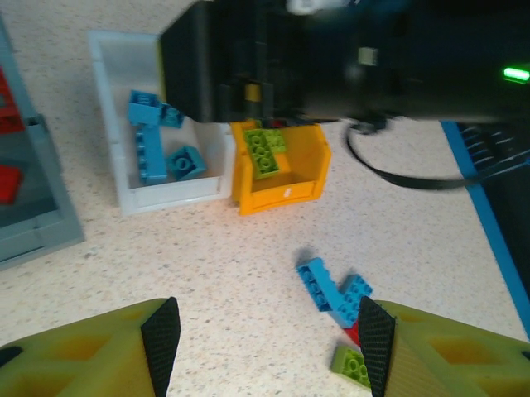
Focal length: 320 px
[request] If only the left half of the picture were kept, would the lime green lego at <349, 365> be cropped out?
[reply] yes
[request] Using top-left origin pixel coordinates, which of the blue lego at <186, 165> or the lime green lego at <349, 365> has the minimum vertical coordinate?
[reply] the blue lego
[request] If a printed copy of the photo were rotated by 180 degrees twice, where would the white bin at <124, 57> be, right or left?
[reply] left
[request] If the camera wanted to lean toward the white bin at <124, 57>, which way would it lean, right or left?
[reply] left
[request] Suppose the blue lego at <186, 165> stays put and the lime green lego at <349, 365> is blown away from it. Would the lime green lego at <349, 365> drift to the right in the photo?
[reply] yes
